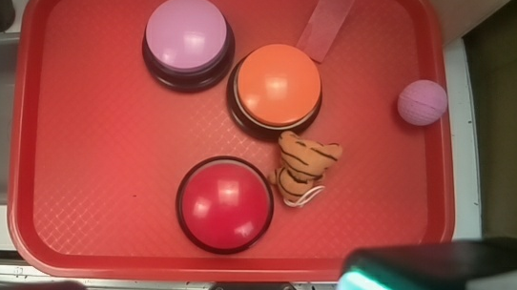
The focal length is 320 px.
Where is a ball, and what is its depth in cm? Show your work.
Location: (423, 101)
Edge pixels: (404, 121), (440, 85)
Apparent span = √((440 - 404)² + (121 - 85)²) = 51 px
Physical span ≈ 4.3 cm
Distance from the camera = focal length · physical span / apparent span = 320 · 4.3 / 51 = 27.0 cm
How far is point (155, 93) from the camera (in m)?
0.308
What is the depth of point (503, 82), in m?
0.287
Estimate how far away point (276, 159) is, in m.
0.304
